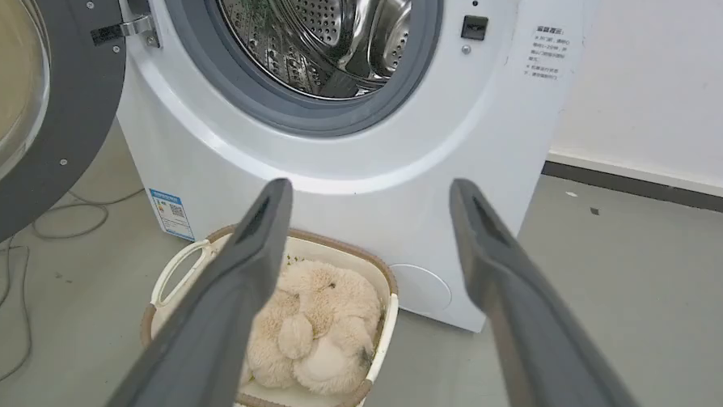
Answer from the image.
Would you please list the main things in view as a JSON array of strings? ["washing machine", "basket", "fluffy beige item", "cable", "floor", "wall", "gripper fingers"]
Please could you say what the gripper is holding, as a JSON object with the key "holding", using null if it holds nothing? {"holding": null}
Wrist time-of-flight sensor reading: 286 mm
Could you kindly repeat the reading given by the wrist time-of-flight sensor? 286 mm
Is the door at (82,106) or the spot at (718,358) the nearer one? The door at (82,106).
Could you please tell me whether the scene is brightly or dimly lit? Brightly lit
